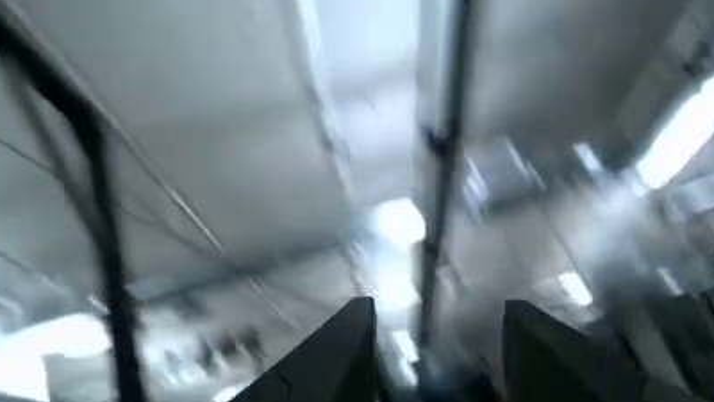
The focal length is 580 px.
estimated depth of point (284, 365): 8 cm
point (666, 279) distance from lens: 319 cm
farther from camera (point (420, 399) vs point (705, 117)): Point (420, 399)
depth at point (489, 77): 205 cm
